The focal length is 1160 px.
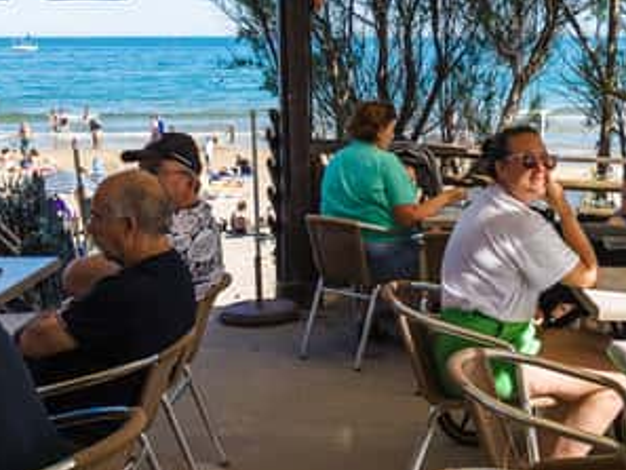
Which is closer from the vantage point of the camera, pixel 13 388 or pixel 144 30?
pixel 13 388

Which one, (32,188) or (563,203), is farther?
(32,188)

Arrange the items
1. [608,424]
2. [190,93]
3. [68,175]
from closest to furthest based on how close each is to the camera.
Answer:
[608,424]
[68,175]
[190,93]

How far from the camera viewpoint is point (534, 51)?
9302 mm

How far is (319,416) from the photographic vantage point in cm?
477

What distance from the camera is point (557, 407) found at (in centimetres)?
337

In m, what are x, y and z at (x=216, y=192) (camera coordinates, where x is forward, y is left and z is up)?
(18.92, 1.54, 0.68)

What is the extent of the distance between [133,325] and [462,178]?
4.10m

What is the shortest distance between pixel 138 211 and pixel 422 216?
2.50 meters

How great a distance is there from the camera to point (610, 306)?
3439 millimetres

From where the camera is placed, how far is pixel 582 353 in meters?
3.89

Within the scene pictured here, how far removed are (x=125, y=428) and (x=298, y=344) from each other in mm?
3636

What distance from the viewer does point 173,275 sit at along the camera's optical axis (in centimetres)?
311

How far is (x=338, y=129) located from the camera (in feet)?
32.2

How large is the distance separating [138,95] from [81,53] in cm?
1132

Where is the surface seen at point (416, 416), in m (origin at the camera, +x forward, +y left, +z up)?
(4.74, -0.42, -0.74)

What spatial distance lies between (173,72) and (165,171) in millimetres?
40465

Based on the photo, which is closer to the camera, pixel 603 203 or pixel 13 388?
pixel 13 388

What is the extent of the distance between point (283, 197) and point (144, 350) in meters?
3.83

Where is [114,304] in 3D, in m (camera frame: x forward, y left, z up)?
(3.04, 0.50, -0.18)

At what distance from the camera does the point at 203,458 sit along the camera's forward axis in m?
4.30

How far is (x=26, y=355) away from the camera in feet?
10.3

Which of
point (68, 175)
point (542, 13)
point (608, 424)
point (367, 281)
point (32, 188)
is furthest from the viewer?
point (68, 175)
